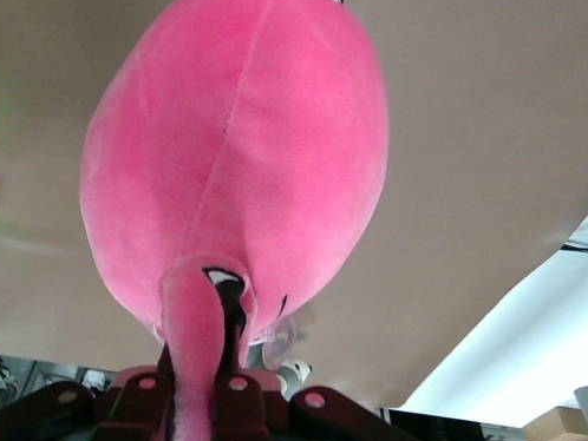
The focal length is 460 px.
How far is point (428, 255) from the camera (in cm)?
79.1
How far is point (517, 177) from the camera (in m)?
0.651
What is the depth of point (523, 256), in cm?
76.8
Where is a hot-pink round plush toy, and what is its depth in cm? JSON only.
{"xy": [235, 153], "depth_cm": 16.3}
